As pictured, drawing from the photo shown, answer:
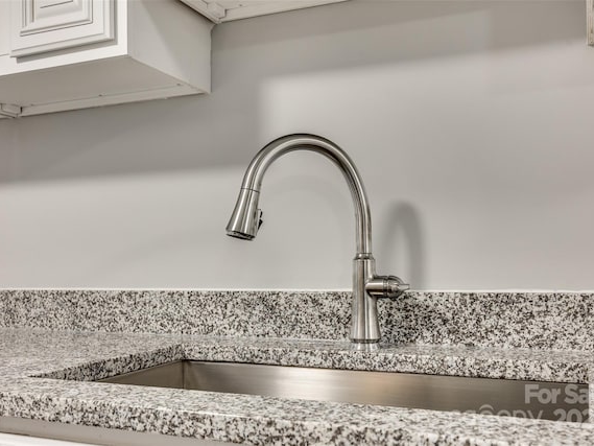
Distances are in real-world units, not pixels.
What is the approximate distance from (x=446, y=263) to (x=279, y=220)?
36 cm

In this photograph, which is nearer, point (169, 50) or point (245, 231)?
point (245, 231)

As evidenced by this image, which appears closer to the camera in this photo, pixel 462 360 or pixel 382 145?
pixel 462 360

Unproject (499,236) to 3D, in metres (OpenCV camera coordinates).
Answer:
(0.37, 0.02, 1.15)

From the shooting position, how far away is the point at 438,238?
3.90ft

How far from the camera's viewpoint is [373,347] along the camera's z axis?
3.66ft

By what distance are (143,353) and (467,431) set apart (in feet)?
2.27

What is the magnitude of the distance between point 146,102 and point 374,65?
55 centimetres

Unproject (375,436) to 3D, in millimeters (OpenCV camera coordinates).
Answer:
(73, 199, 587)

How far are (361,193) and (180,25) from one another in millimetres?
525

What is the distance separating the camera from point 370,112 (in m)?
1.26

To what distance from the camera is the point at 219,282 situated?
1.37 m

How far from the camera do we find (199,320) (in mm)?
1353

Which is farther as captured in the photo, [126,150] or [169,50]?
[126,150]

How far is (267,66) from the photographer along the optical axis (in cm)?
135

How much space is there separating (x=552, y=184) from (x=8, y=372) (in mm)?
943

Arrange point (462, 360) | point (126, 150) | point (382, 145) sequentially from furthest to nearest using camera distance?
point (126, 150)
point (382, 145)
point (462, 360)

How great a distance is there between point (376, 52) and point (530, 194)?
412 millimetres

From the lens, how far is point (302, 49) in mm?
1320

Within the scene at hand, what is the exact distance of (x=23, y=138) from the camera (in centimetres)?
162

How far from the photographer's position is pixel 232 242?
1.36 meters

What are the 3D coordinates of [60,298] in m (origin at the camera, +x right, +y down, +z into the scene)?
(-0.57, 0.18, 1.51)

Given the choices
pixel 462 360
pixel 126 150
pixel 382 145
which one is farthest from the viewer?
pixel 126 150
